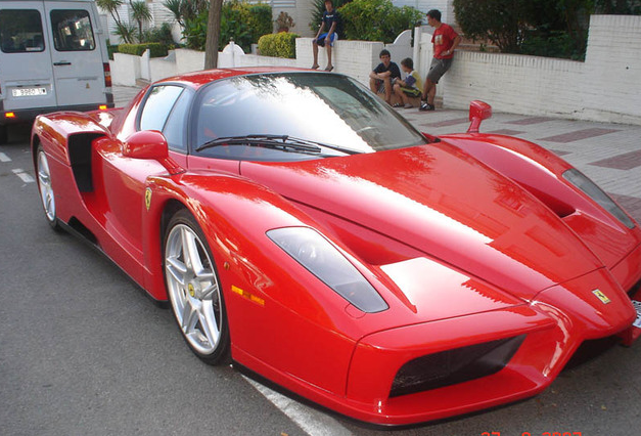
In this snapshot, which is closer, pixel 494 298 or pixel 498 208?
pixel 494 298

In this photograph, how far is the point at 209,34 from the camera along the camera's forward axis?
13.0 metres

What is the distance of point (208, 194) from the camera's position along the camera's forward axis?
2872mm

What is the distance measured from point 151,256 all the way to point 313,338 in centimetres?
144

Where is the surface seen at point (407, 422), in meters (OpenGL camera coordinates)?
(0.30, -0.69, -2.14)

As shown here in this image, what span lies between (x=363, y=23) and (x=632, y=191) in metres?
11.1

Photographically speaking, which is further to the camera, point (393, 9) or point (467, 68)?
point (393, 9)

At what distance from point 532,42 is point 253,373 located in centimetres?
1164

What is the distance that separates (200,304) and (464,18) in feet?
38.1

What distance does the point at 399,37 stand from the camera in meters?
13.7

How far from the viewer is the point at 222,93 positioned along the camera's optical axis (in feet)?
12.2

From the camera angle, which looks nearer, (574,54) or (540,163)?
(540,163)

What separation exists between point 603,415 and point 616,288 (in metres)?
0.52

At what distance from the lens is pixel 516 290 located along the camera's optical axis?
7.99 ft

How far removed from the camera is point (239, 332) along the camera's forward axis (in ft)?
8.54

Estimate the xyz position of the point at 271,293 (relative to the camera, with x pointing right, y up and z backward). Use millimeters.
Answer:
(-188, -287, -2408)

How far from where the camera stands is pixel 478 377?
232 centimetres

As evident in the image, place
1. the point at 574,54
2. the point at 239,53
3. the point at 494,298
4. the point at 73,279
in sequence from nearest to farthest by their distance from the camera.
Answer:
the point at 494,298, the point at 73,279, the point at 574,54, the point at 239,53

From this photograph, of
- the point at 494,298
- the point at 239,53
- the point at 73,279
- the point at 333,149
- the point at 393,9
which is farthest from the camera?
the point at 239,53

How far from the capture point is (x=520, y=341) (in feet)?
7.46

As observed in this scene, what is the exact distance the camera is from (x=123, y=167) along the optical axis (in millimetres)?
3839

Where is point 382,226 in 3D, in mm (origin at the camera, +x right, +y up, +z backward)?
(273, -38, -2760)

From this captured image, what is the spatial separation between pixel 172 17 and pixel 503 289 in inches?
1014
